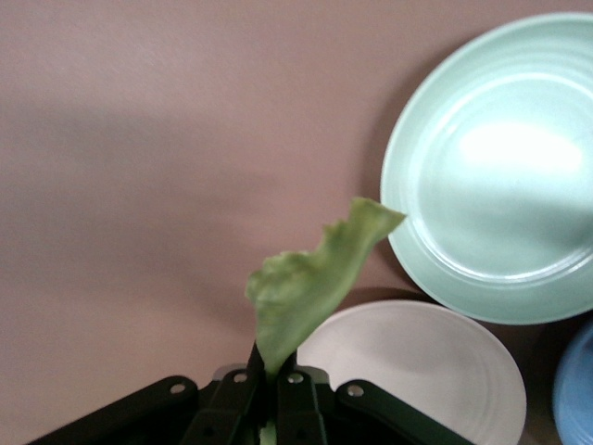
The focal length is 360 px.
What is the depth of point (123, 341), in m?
0.310
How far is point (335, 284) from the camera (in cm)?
13.5
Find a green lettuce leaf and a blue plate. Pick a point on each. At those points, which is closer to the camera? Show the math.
Green lettuce leaf: at (297, 287), depth ≈ 13.5 cm
Blue plate: at (573, 385), depth ≈ 27.4 cm
Depths: 13.5 < 27.4
Answer: green lettuce leaf
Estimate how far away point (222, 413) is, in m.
0.095
